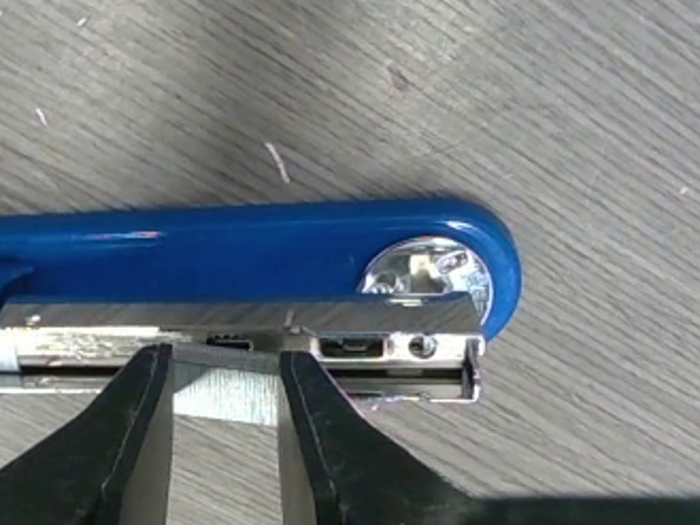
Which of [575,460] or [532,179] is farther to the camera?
[575,460]

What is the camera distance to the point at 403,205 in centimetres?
17.4

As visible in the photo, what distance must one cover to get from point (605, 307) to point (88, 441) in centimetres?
13.5

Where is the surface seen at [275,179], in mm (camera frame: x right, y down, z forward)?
(-16, -17, 175)

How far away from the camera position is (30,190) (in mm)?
171

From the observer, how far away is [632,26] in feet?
0.536

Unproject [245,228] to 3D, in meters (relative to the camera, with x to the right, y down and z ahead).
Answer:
(-0.021, -0.007, 0.168)

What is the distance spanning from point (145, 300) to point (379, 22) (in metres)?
0.071

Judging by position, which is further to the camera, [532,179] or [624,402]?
[624,402]

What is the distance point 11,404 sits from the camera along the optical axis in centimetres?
20.2

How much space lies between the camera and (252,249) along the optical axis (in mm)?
169

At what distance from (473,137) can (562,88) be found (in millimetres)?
19

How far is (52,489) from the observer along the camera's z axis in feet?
0.261

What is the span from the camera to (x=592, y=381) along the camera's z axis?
209 mm

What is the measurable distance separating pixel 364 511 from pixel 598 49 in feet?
0.387

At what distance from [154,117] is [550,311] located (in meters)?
0.099

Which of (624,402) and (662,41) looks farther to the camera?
(624,402)

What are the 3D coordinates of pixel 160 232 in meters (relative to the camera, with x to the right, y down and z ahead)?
(-0.039, -0.006, 0.168)

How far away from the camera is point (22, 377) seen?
0.157 metres

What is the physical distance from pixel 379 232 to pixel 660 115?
0.196 feet

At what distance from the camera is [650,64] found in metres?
0.168
